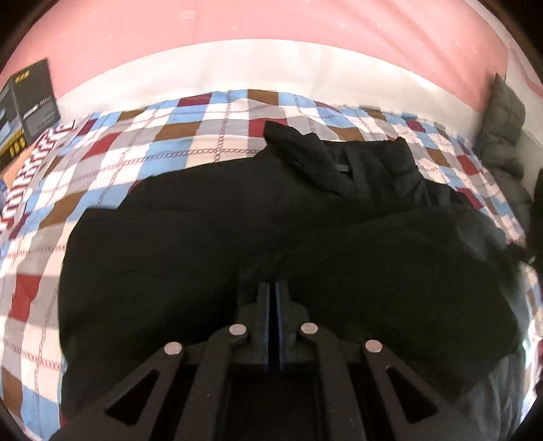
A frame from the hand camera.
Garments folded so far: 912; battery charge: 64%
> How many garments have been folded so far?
912 garments
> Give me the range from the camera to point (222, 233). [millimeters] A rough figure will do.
142 millimetres
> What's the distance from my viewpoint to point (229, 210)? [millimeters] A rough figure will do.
159 millimetres
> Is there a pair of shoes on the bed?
No, there are no shoes in view on the bed.
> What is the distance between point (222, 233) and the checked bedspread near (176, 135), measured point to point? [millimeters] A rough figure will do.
253 millimetres
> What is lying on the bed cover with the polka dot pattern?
The cover is checked, not polka dot; a black garment is on it.
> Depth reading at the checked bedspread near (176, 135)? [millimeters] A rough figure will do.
294 millimetres
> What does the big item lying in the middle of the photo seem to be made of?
It seems to be made of soft fabric.
